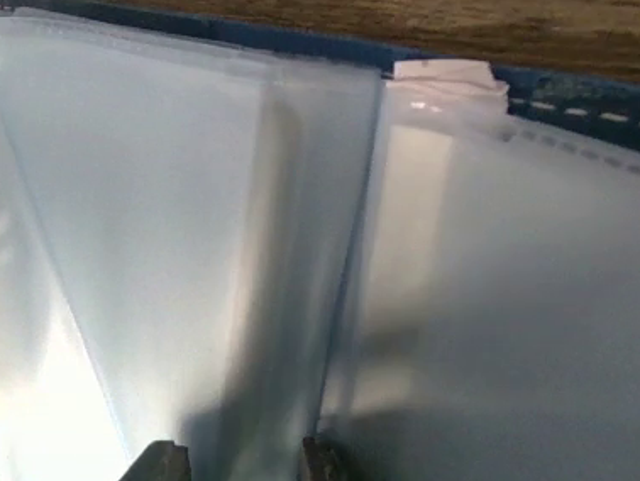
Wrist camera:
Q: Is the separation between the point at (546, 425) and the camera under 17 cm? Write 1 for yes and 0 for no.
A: 1
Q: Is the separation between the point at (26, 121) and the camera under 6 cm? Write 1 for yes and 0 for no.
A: 0
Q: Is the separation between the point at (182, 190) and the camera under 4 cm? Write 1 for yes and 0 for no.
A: 0
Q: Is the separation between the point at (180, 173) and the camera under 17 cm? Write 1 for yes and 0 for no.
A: 1
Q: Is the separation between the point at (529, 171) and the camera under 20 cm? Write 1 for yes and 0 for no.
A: 1
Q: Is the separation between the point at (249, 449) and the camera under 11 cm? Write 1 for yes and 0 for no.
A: 1
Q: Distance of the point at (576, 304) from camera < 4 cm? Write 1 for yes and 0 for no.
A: 0
